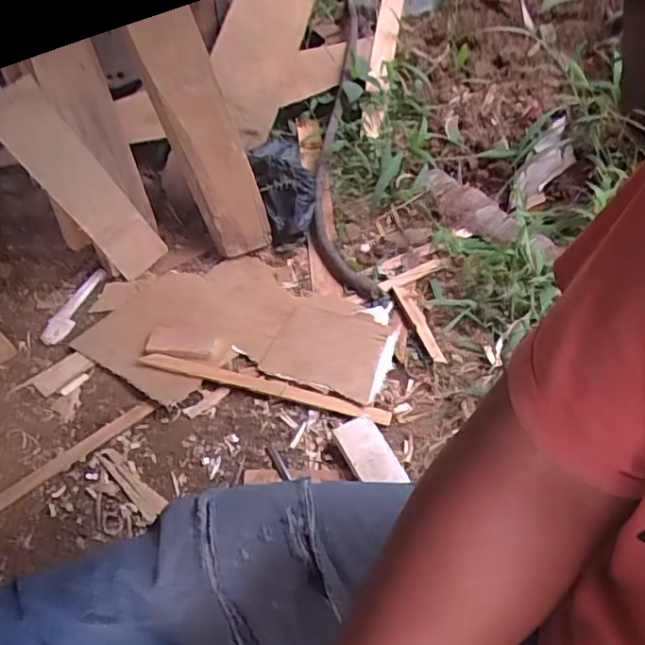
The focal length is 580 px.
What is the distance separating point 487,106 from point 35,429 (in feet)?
3.97

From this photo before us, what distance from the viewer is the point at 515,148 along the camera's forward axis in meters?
1.28

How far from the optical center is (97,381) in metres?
0.93

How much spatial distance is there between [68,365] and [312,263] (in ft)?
1.54

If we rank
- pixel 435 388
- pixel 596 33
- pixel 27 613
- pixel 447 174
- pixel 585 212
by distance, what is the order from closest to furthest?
pixel 27 613
pixel 435 388
pixel 585 212
pixel 447 174
pixel 596 33

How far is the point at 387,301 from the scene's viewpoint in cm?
102.3

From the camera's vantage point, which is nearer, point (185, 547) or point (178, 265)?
point (185, 547)

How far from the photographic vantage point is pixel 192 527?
1.675 ft

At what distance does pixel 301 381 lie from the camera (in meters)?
0.91

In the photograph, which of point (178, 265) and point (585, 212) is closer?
point (585, 212)

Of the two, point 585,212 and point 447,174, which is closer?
point 585,212

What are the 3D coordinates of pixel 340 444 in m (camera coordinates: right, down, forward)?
(0.026, 0.174, 0.822)

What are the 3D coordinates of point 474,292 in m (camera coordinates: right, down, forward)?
(0.264, -0.052, 1.006)

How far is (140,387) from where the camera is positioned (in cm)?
91.9

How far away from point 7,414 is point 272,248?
544 mm

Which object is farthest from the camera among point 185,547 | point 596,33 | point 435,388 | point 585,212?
point 596,33

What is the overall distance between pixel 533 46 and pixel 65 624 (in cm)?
156.7

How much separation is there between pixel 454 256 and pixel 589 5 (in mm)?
928

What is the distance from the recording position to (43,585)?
1.876ft

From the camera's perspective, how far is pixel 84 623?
520 millimetres

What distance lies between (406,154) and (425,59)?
0.52 meters

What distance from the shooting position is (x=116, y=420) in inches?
35.03

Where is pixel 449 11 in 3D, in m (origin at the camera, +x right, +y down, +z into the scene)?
(0.388, -0.951, 1.783)
